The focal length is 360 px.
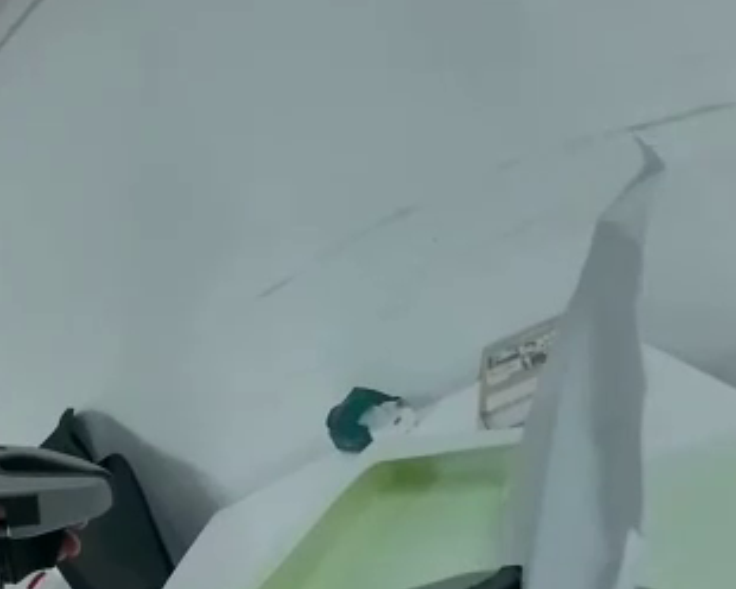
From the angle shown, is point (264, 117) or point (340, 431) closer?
point (340, 431)

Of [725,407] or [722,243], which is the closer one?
[725,407]

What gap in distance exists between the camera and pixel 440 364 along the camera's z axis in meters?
0.668

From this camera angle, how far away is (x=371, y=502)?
1.197 feet

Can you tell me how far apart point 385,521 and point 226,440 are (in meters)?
0.544

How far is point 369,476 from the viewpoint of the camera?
1.173ft

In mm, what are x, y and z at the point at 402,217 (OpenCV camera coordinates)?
(56, -135, 664)

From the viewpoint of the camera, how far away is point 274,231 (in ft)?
2.338

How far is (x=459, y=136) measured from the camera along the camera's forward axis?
24.96 inches

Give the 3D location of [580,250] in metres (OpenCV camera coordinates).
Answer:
(0.375, -0.101, 0.599)

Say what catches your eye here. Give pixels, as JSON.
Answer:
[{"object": "sheet", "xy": [580, 445]}]

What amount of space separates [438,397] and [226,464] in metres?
0.501

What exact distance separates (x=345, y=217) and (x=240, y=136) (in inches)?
9.98

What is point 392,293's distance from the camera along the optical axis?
67.7 centimetres

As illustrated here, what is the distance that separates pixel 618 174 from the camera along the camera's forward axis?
575 mm

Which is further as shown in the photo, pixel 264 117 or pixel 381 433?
pixel 264 117

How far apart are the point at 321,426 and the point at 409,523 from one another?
1.412 ft

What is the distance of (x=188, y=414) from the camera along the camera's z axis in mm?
792
